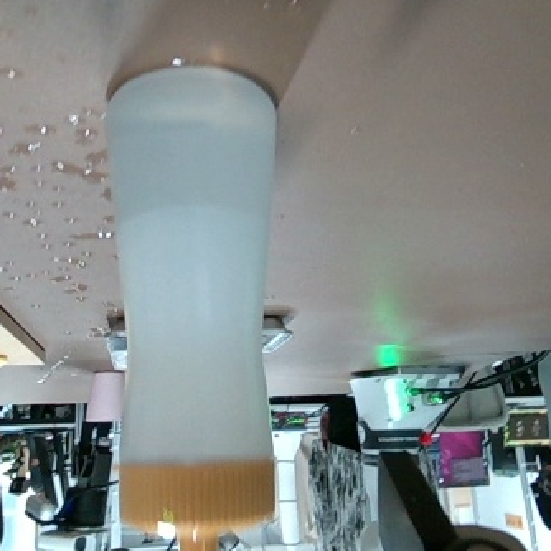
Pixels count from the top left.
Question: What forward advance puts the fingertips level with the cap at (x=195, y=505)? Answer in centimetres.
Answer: I'd say 2.4 centimetres.

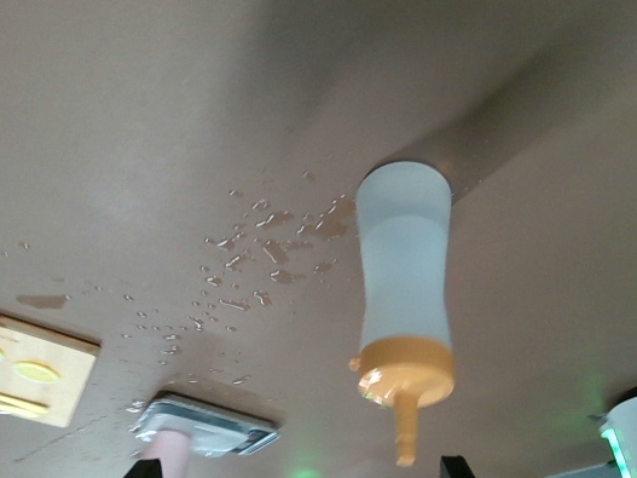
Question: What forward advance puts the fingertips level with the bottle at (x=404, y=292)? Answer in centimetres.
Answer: I'd say 11.9 centimetres.

